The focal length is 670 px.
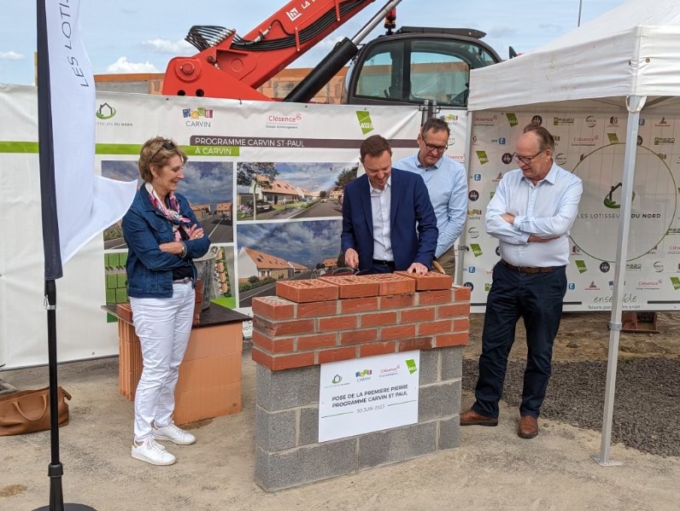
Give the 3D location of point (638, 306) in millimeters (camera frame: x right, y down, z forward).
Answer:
(2719, 467, 6059)

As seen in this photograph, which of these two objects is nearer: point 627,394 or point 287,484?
point 287,484

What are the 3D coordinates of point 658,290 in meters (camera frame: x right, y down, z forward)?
(2.89, 0.32, 6.05)

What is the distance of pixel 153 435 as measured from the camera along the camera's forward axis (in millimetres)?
3811

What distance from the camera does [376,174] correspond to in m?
3.69

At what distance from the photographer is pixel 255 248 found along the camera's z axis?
5.43 m

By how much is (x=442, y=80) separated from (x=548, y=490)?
16.4ft

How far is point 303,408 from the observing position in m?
3.27

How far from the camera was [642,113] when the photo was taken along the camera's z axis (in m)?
5.79

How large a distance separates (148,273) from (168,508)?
1.16 meters

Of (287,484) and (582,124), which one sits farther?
(582,124)

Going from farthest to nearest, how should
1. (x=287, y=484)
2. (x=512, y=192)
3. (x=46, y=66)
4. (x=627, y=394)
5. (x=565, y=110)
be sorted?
(x=565, y=110), (x=627, y=394), (x=512, y=192), (x=287, y=484), (x=46, y=66)

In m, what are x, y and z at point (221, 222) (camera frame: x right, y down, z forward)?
(-0.94, -0.26, 5.26)

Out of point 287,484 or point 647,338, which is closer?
point 287,484

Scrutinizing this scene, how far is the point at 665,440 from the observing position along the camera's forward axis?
13.1 ft

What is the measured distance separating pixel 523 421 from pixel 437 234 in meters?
1.27

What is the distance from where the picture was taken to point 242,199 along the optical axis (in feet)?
17.5

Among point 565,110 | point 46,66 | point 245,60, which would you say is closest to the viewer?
point 46,66

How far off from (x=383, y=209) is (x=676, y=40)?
5.66 feet

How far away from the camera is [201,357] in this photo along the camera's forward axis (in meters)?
4.21

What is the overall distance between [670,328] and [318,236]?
3.90 meters

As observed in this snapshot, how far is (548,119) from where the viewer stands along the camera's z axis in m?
5.81

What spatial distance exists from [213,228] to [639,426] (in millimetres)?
3331
